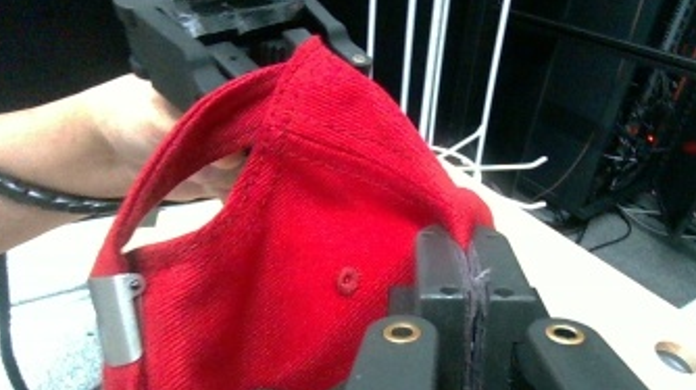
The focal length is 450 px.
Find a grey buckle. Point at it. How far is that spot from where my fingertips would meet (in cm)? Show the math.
Where the fingertips would meet: at (447, 267), depth ≈ 11.2 cm
Grey buckle: at (115, 290), depth ≈ 9.6 cm
Ahead = object depth - fingertip depth = 9.6 - 11.2 = -1.6 cm
Right of the fingertips ≈ -7.2 cm
Down from the fingertips ≈ 0.4 cm
Straight-line distance = √(ahead² + right² + down²) = √((-1.6)² + (-7.2)² + 0.4²) = 7.4 cm
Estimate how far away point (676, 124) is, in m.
1.95
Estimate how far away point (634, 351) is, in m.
0.52
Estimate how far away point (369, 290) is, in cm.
11.8
